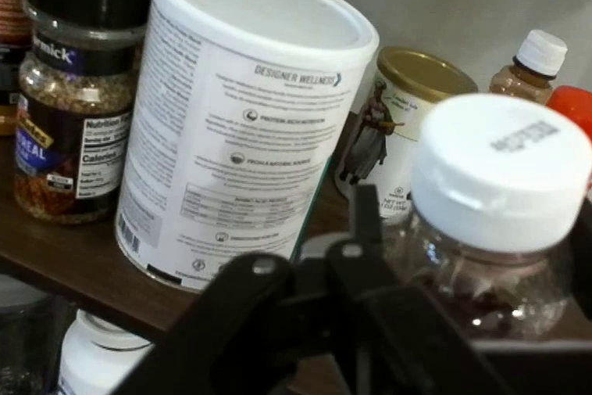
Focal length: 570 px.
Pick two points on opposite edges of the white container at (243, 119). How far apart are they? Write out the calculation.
Real span ≈ 9.3 cm
Edges: (134, 113), (336, 143)
Apparent span = √((336 − 134)² + (143 − 113)²) = 204 px
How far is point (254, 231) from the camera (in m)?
0.273
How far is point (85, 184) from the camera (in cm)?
28.5
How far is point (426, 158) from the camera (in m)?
0.136
